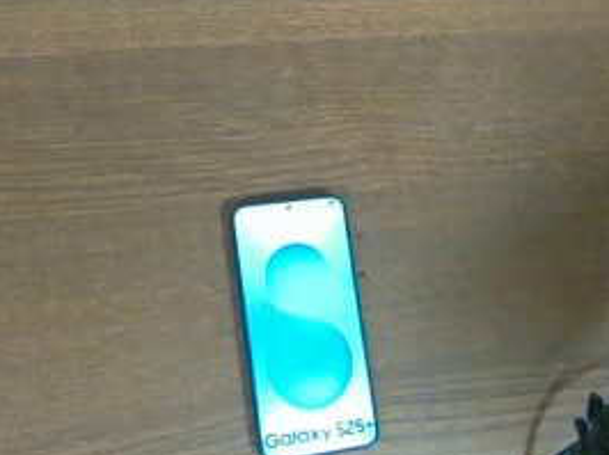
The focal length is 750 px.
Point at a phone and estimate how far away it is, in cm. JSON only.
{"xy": [310, 373], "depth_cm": 46.1}
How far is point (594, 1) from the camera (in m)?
0.570
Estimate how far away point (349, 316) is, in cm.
47.4
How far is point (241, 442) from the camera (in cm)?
45.5
